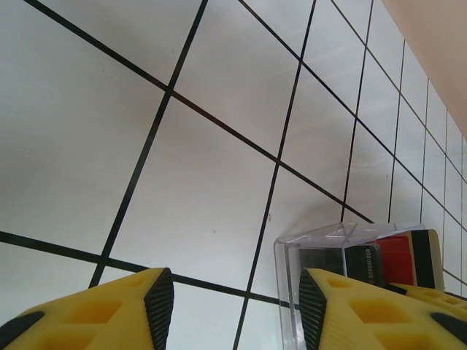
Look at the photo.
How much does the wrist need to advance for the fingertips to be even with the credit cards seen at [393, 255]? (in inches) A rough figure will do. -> About 4 inches.
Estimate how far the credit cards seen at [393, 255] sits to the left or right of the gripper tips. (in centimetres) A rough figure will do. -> Right 13 centimetres.
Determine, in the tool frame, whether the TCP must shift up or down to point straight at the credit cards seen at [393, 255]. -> Down.
